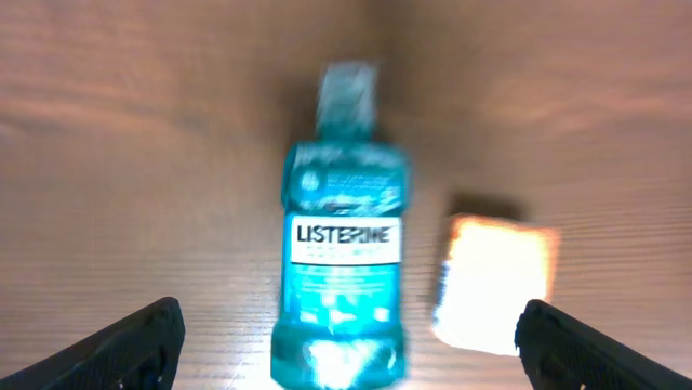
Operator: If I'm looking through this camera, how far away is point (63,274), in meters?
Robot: Somewhere near 0.206 m.
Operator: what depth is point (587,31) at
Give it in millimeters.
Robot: The depth is 231 mm.
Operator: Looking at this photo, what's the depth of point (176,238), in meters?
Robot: 0.211 m or so.
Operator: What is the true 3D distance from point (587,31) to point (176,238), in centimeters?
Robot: approx 29.6 cm
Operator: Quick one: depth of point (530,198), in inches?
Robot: Depth: 9.0 in.
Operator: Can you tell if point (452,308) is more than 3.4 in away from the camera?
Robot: yes
